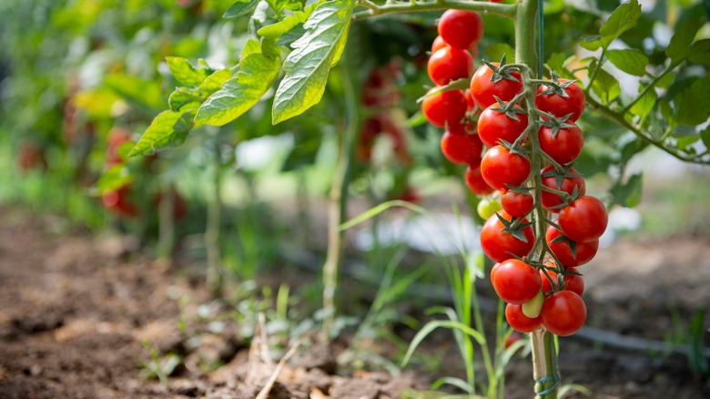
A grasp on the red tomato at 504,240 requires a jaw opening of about 3 cm.
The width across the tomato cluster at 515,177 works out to 7 cm.
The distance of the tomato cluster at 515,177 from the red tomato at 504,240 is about 4 cm.
